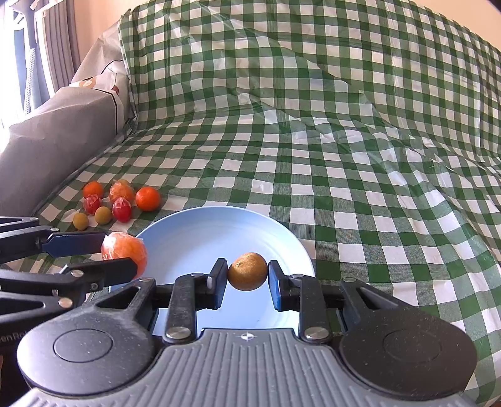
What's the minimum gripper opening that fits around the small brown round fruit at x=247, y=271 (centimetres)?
About 2.3 centimetres.
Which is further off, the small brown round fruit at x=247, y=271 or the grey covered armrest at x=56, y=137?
The grey covered armrest.
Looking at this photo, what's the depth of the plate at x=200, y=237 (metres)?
About 0.273 metres.
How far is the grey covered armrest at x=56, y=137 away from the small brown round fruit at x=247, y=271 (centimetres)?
About 45.2 centimetres.
